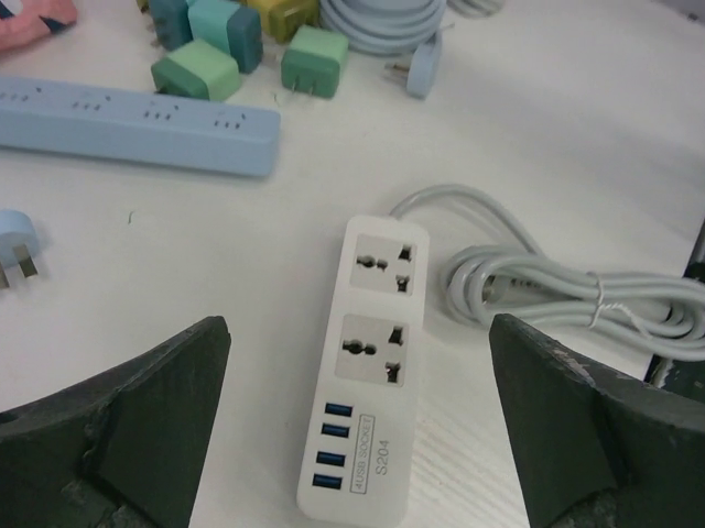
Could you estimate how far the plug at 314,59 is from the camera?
0.339 m
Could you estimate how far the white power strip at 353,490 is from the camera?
0.204 m
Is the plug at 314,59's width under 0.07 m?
Yes
